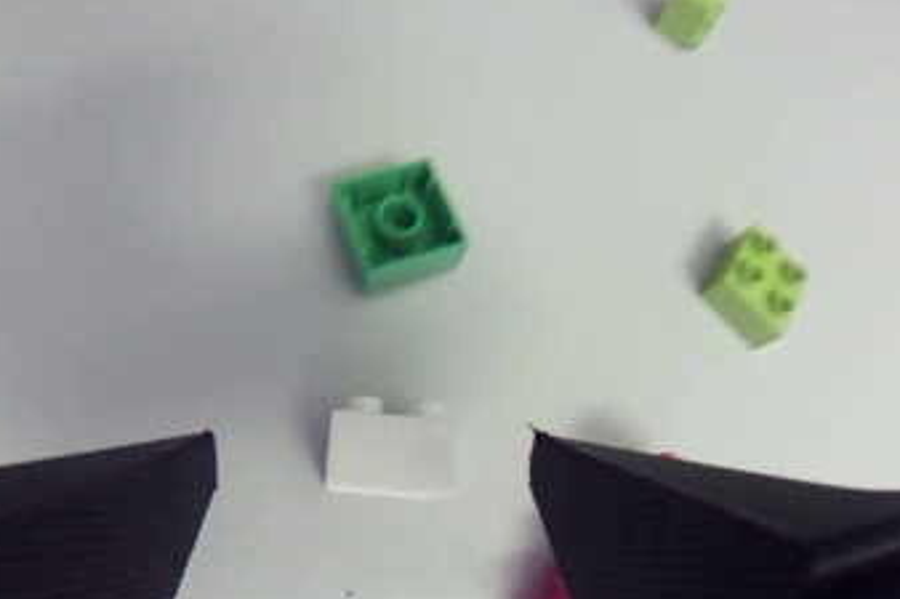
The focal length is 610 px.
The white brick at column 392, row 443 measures 2.0 cm across.
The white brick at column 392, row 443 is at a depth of 14.3 cm.
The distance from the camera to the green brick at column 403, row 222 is 18.3 cm.
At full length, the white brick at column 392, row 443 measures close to 3.1 cm.
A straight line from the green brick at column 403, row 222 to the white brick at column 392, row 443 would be 7.0 cm long.
